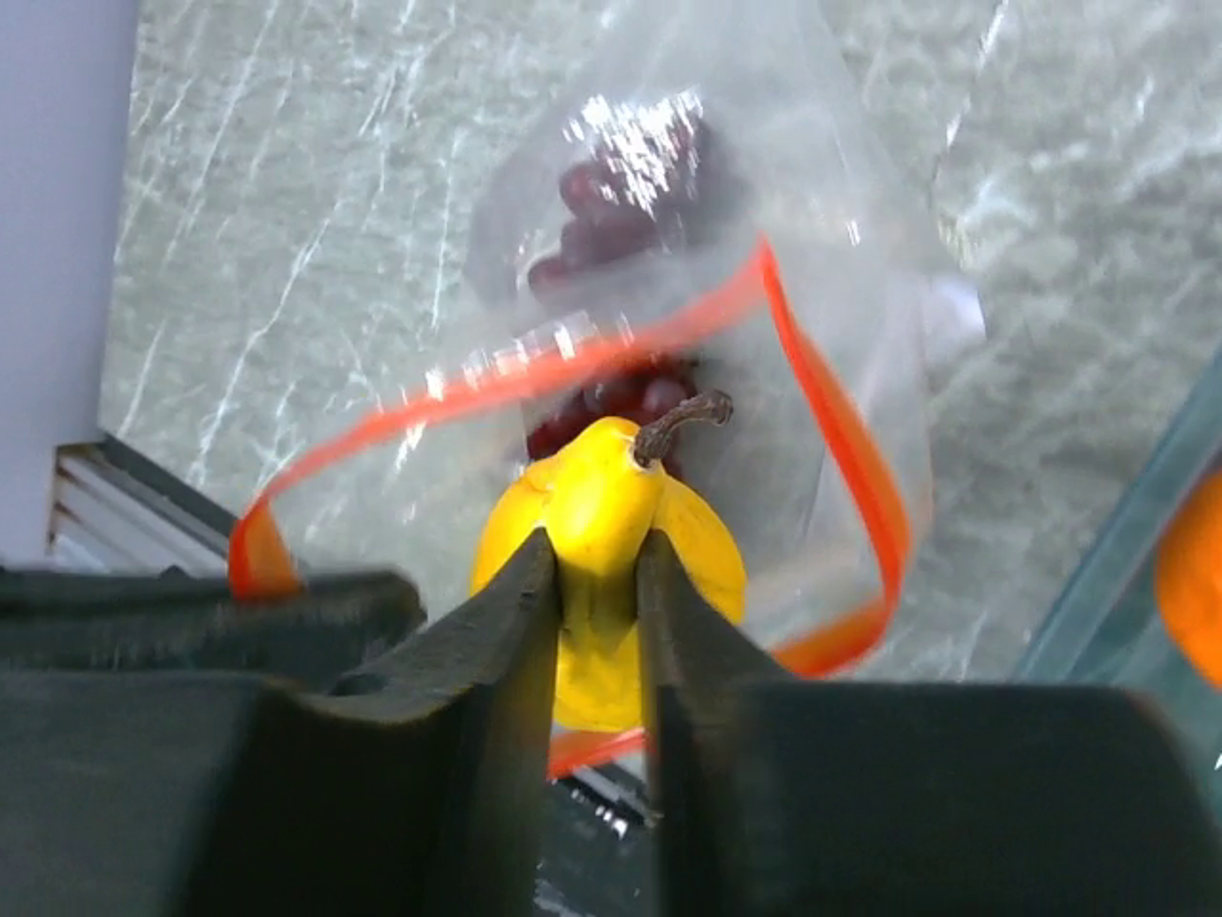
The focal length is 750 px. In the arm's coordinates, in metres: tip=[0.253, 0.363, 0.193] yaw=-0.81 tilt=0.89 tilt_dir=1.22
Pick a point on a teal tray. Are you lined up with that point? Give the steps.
Teal tray: pixel (1100, 635)
Going straight down, the gripper lands at: (828, 461)
Offset right in the picture ≈ 0.097 m
Offset up in the picture ≈ -0.058 m
Picture right, in the arm's axes = (cos(yaw), sin(yaw)) = (cos(-0.81), sin(-0.81)) = (0.689, -0.724)
Picture up, in the arm's axes = (-sin(yaw), cos(yaw)) = (0.724, 0.689)
Move = offset right × picture right + offset up × picture up = 0.097 × (0.689, -0.724) + (-0.058) × (0.724, 0.689) = (0.025, -0.110) m
New position = tip + move = (0.253, 0.363) + (0.025, -0.110) = (0.278, 0.253) m
Distance to move = √(0.025² + (-0.110)²) = 0.113 m
Lined up (within 0.02 m)? 0.113 ≥ 0.02, so no
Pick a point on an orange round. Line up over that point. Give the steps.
Orange round: pixel (1190, 549)
Going straight down, the gripper lands at: (828, 461)
Offset right in the picture ≈ 0.114 m
Offset up in the picture ≈ -0.015 m
Picture right, in the arm's axes = (cos(yaw), sin(yaw)) = (cos(-0.81), sin(-0.81)) = (0.689, -0.724)
Picture up, in the arm's axes = (-sin(yaw), cos(yaw)) = (0.724, 0.689)
Move = offset right × picture right + offset up × picture up = 0.114 × (0.689, -0.724) + (-0.015) × (0.724, 0.689) = (0.068, -0.093) m
New position = tip + move = (0.253, 0.363) + (0.068, -0.093) = (0.321, 0.270) m
Distance to move = √(0.068² + (-0.093)²) = 0.115 m
Lined up before the move (within 0.02 m)? 0.115 ≥ 0.02, so no
